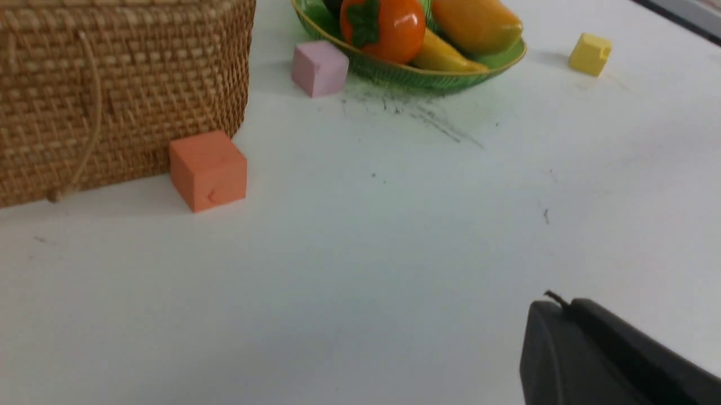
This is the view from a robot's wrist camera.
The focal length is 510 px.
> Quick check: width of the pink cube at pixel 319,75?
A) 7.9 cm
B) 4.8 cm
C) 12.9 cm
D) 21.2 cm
B)
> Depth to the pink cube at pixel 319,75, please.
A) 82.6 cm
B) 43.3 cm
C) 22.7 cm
B)
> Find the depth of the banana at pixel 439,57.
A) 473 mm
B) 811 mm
A)
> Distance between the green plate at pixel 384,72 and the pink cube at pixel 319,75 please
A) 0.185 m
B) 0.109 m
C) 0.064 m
C)
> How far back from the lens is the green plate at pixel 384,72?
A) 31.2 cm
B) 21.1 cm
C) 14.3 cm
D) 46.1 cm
D)
